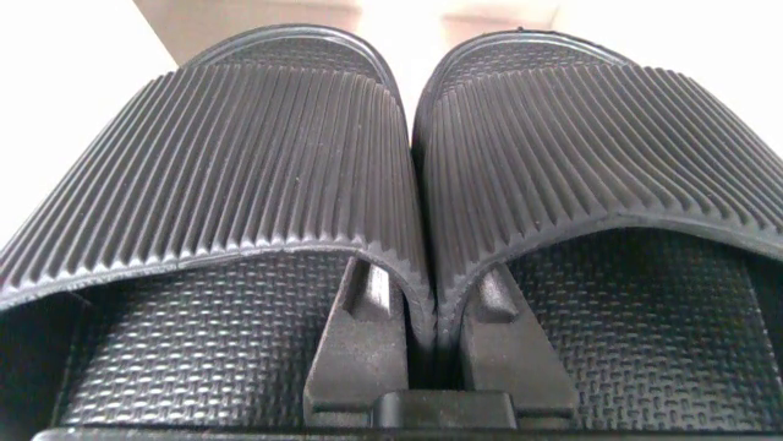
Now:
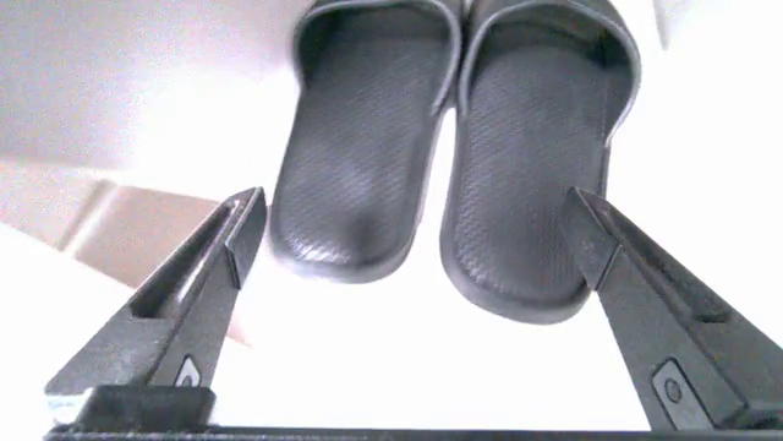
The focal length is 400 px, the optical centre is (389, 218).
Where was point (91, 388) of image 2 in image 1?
on the gripper
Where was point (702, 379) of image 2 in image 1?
on the gripper
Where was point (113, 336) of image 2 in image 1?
on the gripper
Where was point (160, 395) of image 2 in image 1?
on the gripper
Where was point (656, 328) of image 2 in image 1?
on the gripper
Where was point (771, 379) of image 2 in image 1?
on the gripper
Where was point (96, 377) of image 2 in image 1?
on the gripper
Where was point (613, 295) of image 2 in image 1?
on the gripper
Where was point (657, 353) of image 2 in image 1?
on the gripper
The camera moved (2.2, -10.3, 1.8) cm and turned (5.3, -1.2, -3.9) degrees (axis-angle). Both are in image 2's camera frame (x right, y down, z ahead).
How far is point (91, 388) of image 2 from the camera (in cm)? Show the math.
In image 1: it moves with the camera, so can't triangulate
Depth ~ 6.3 cm
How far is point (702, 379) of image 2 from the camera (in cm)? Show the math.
In image 1: it moves with the camera, so can't triangulate
Depth ~ 7.1 cm
